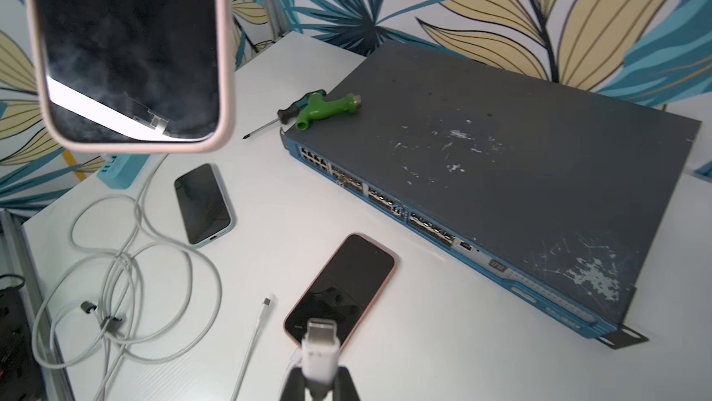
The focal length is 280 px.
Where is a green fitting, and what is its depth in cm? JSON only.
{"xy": [320, 109], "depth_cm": 43.6}
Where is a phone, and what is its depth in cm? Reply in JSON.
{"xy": [344, 288], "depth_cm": 34.1}
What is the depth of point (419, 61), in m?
0.481
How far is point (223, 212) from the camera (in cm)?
43.5
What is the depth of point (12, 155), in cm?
52.3
